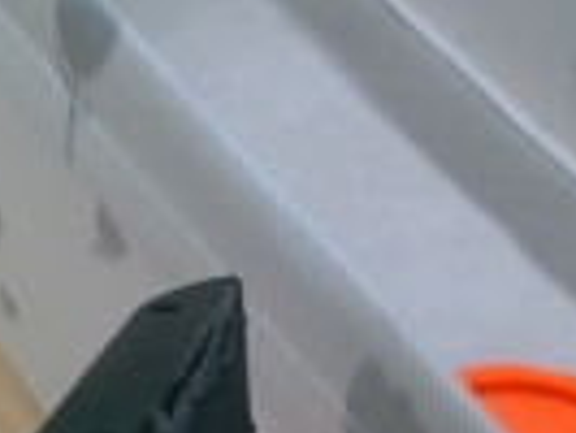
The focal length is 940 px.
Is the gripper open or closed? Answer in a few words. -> Can't tell from this view
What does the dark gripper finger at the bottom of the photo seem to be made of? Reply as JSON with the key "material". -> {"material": "plastic or rubber"}
Figure out whether the surface at (240, 244) or the surface at (19, 391) is nearer the camera. -> The surface at (240, 244) is closer.
Tell me: the surface at (456, 162) or the surface at (136, 218), which is nearer the camera? -> The surface at (136, 218) is nearer the lens.
At what distance from the camera does the surface at (93, 36) appear? -> I'd say 7.3 inches.
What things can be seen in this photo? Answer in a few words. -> Pale box with grey markings, orange rounded object, dark gripper finger, bit of tan surface
In terms of depth, which comes first from the camera: the box wall at (383, 404) or the surface at (136, 365)? -> Closer: the surface at (136, 365)
